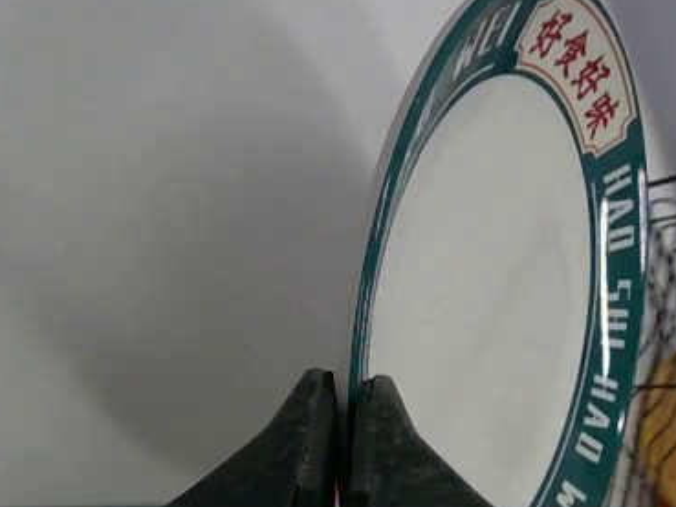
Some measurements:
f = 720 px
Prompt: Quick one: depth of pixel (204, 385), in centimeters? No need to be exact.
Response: 23 centimeters.

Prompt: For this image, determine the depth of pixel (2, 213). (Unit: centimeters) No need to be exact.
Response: 19 centimeters.

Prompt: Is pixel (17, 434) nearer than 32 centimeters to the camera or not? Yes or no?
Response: Yes.

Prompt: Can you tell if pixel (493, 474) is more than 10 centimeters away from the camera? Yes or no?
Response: Yes.

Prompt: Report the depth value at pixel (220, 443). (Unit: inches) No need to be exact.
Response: 9 inches.

